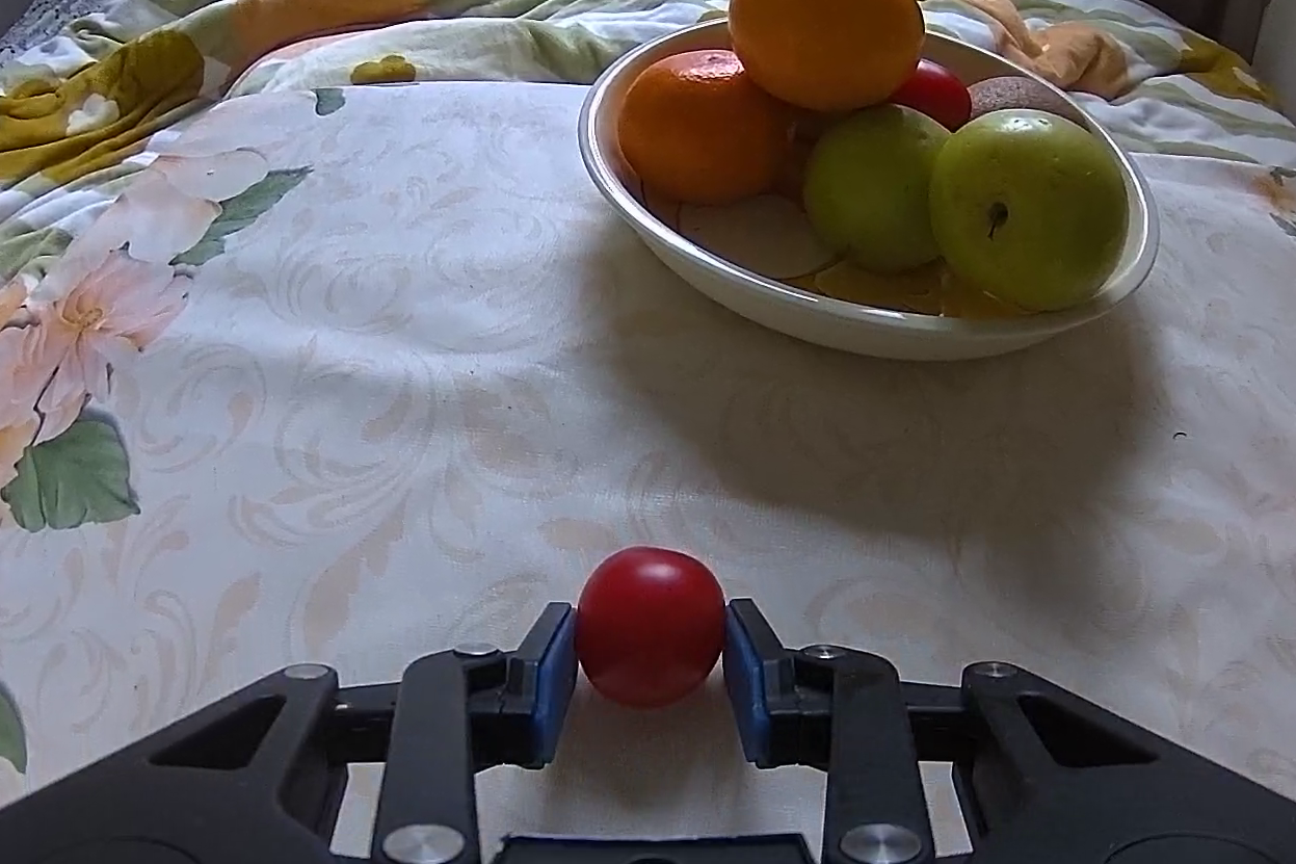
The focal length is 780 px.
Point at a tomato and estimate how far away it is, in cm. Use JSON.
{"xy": [650, 612], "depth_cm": 13.9}
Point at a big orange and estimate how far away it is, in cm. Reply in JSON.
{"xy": [828, 31], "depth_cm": 18.5}
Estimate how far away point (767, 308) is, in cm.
19.4
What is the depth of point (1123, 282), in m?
0.190
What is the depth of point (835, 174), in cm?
21.2
